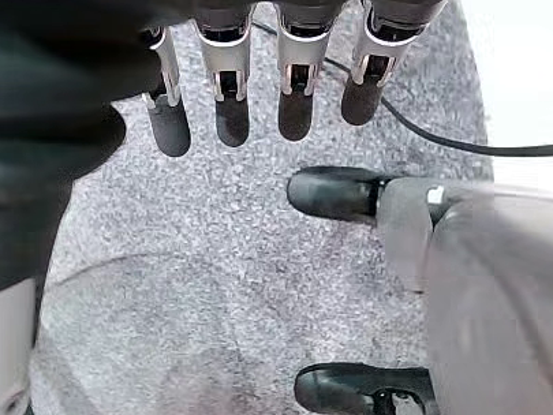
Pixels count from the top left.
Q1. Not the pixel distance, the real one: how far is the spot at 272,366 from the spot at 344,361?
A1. 10.2 centimetres

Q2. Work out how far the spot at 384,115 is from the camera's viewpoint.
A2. 56.5 centimetres

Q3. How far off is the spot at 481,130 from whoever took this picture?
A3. 55.3 centimetres

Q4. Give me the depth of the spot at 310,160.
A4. 57.9 centimetres

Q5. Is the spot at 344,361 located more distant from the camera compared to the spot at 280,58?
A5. yes

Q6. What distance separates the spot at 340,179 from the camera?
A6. 54.6 centimetres

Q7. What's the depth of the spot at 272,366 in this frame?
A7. 60.8 centimetres

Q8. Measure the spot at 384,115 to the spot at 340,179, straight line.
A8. 10.1 centimetres

